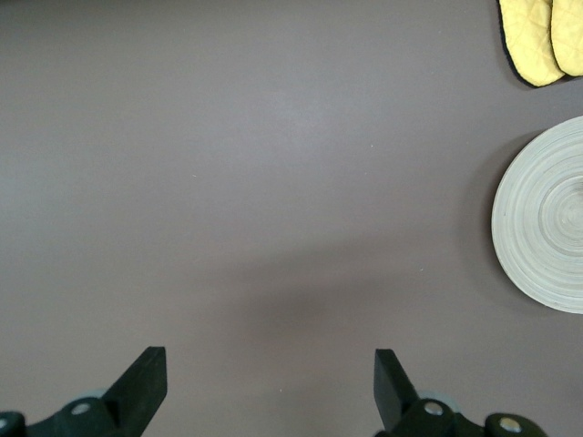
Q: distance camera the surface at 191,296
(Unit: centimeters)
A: 58.2 cm
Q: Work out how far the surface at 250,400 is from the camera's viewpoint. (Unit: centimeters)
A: 60.4 cm
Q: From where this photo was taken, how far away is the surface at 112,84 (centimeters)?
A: 54.1 cm
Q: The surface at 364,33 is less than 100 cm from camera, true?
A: Yep
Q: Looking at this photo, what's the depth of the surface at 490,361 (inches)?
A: 23.0 in
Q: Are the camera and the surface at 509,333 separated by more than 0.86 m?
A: Nope
